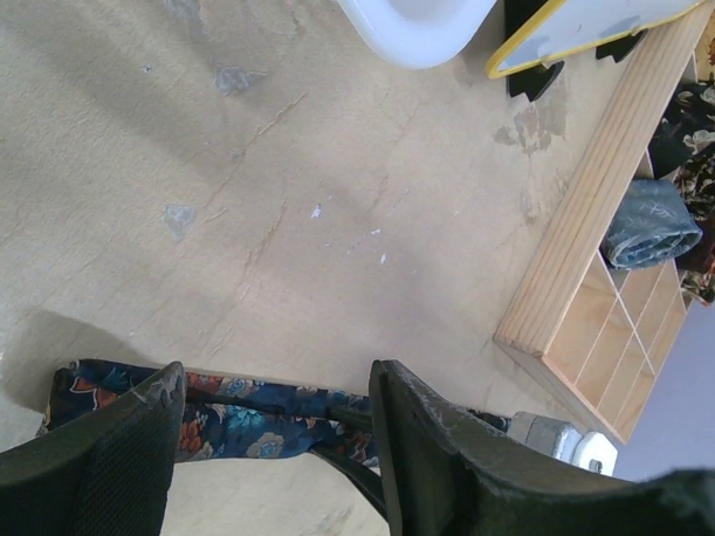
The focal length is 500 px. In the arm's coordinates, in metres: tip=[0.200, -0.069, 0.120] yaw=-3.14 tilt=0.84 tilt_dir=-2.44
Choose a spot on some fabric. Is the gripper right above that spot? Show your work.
Fabric: pixel (652, 234)
Spot straight below the gripper: (136, 278)
Offset right in the picture ≈ 0.440 m
Offset up in the picture ≈ -0.029 m (as if seen from straight overhead; perspective puts the point's pixel above the landing spot)
Picture right, in the arm's axes = (cos(yaw), sin(yaw)) = (cos(-3.14), sin(-3.14)) = (-1.000, -0.002)
Picture up, in the arm's axes = (-sin(yaw), cos(yaw)) = (0.002, -1.000)
Move = offset right * picture right + offset up * picture up = 0.440 * (-1.000, -0.002) + (-0.029) * (0.002, -1.000) = (-0.440, 0.028) m
Goal = tip + move = (0.200, -0.069) + (-0.440, 0.028) = (-0.240, -0.041) m
Length of the move = sqrt((-0.440)^2 + 0.028^2) = 0.441 m
Lined up (within 0.02 m)? 0.441 >= 0.02, so no
